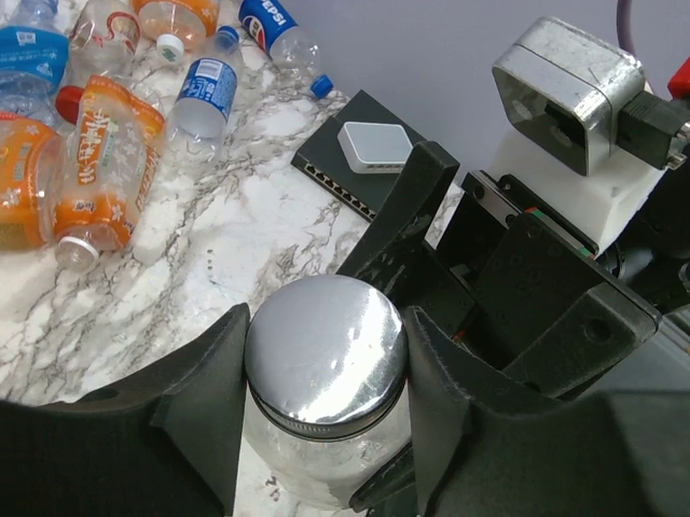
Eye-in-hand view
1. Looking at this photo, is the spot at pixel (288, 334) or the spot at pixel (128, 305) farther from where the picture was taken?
spot at pixel (128, 305)
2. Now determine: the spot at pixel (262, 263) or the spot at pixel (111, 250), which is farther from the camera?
spot at pixel (262, 263)
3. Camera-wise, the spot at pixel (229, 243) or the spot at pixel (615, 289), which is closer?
spot at pixel (615, 289)
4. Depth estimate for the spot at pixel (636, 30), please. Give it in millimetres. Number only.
482
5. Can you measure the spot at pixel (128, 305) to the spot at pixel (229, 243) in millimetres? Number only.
119
